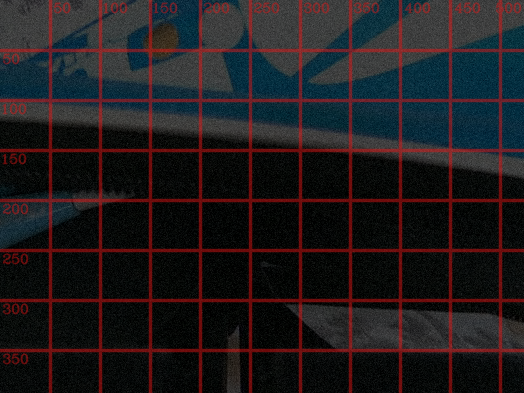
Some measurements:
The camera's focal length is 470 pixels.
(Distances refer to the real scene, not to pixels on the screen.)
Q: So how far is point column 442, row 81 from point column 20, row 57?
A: approx. 19.3 centimeters
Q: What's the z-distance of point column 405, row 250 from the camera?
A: approx. 13.0 centimeters
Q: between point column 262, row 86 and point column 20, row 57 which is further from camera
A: point column 20, row 57
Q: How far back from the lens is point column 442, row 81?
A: approx. 12.6 centimeters
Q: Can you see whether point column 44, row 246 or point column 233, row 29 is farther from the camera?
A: point column 44, row 246
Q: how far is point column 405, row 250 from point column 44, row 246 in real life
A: approx. 12.1 centimeters
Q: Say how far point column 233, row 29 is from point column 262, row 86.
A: approx. 2.0 centimeters
